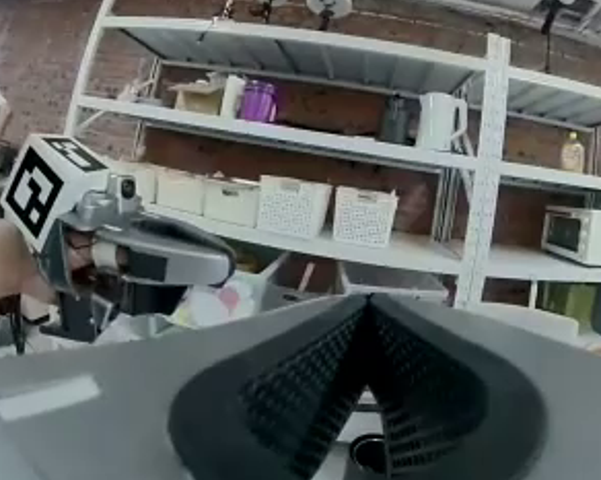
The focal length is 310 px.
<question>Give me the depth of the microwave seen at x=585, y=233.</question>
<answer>1.07 m.</answer>
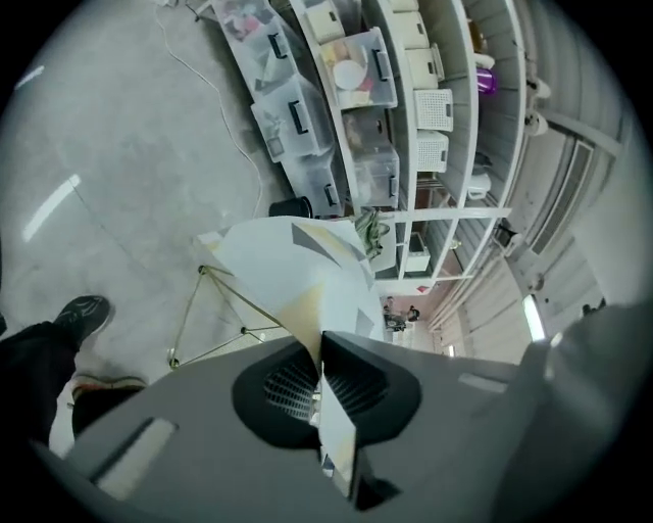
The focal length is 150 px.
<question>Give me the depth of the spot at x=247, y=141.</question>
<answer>0.81 m.</answer>
